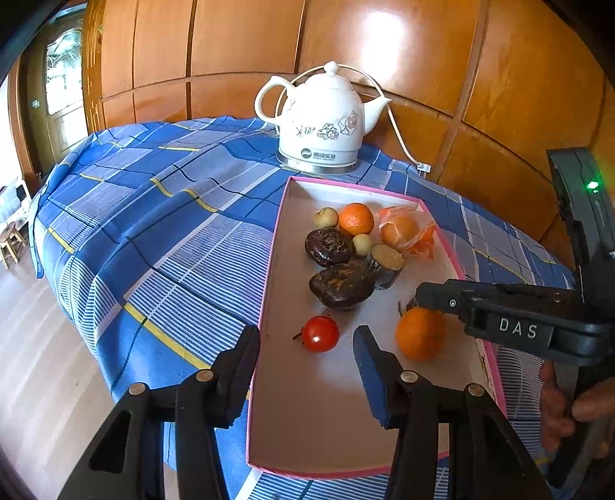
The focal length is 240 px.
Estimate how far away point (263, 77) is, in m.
0.459
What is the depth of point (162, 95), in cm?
56.1
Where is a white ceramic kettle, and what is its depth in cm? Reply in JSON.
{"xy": [323, 122], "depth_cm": 31.2}
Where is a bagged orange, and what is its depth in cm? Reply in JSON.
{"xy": [406, 230], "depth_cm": 21.7}
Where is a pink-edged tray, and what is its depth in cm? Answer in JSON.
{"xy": [312, 424], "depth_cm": 12.9}
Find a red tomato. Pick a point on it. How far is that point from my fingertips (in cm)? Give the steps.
Where the fingertips would meet: pixel (305, 329), depth ≈ 13.1 cm
Red tomato: pixel (321, 332), depth ≈ 15.3 cm
Ahead = object depth - fingertip depth = 15.3 - 13.1 = 2.2 cm
Right of the fingertips ≈ 1.1 cm
Down from the fingertips ≈ 0.8 cm
Distance = √(ahead² + right² + down²) = √(2.2² + 1.1² + 0.8²) = 2.6 cm
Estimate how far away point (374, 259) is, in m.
0.199
